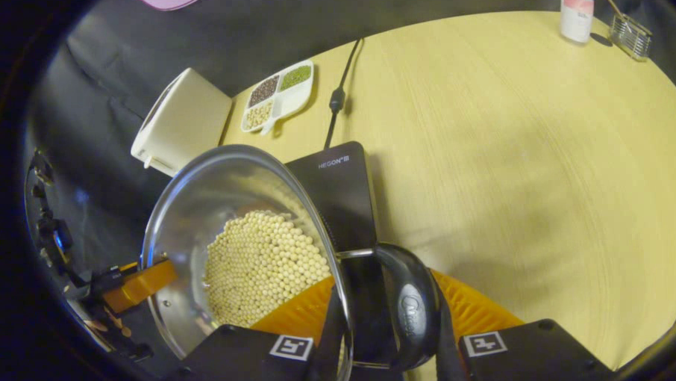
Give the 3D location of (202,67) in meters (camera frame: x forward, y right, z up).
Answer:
(0.366, -0.291, 0.269)

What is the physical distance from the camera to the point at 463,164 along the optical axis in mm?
189

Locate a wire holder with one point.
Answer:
(629, 36)

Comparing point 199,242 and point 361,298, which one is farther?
point 199,242

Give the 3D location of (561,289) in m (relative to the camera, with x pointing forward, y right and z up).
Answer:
(0.110, 0.169, -0.095)

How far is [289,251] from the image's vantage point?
0.21 m

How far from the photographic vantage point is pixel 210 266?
25.2 centimetres

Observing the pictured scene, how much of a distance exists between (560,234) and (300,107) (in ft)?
1.10

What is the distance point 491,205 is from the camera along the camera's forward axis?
166mm

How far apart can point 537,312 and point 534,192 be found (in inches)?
4.63

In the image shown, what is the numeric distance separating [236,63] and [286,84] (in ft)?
0.52

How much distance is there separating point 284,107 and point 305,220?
206mm

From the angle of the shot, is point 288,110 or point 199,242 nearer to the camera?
point 199,242

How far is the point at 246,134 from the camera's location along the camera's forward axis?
1.168 ft

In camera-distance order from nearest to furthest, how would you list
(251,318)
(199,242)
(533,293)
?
(533,293)
(251,318)
(199,242)

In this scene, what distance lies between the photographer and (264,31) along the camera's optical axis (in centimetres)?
31.8

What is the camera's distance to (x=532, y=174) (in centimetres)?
15.5

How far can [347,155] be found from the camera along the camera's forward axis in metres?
0.21
